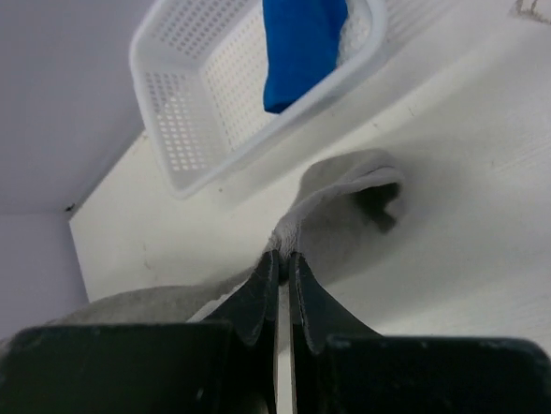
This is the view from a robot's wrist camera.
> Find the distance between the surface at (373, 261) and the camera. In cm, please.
42.3
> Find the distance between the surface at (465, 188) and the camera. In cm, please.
35.7
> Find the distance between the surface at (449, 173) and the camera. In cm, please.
36.6
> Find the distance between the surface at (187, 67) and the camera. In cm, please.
58.4
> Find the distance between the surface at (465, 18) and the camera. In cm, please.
35.0
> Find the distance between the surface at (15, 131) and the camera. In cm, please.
64.6
